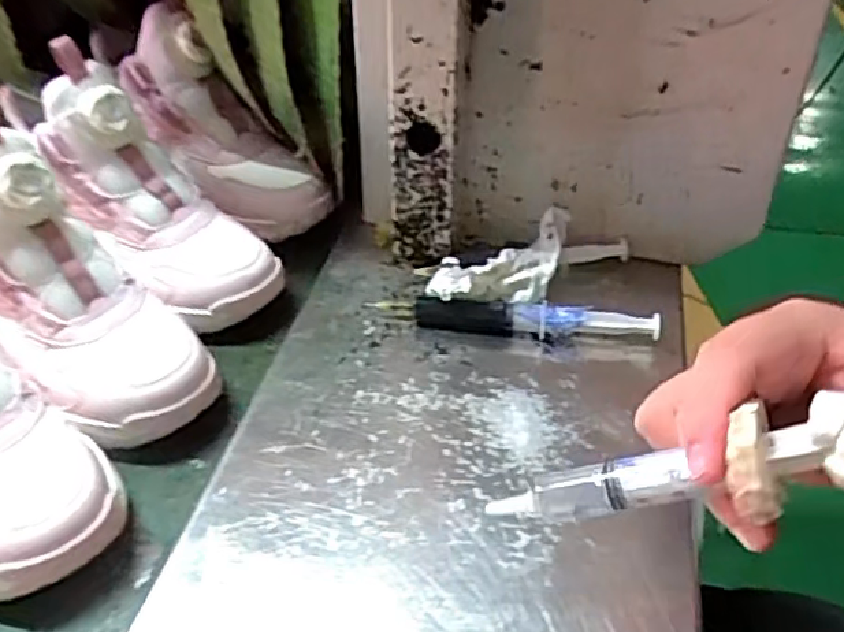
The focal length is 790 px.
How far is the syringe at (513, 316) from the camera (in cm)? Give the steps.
Edges: (367, 306), (661, 324)
Real size: about 17.9 cm
Size in the image = sqrt((661 - 367)^2 + (324 - 306)^2) = 295 px
Distance = focal length * real size / size in the image = 790 * 17.9 / 295 = 47.9 cm
